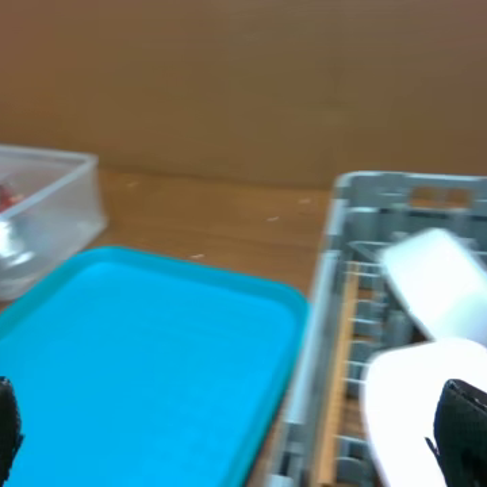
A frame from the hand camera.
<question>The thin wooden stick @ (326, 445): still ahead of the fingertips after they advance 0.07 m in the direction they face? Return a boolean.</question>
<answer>true</answer>
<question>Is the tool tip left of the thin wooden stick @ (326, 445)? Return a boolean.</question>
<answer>true</answer>
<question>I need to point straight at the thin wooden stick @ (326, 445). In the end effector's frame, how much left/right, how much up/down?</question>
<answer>0.069 m to the right and 0.182 m down</answer>
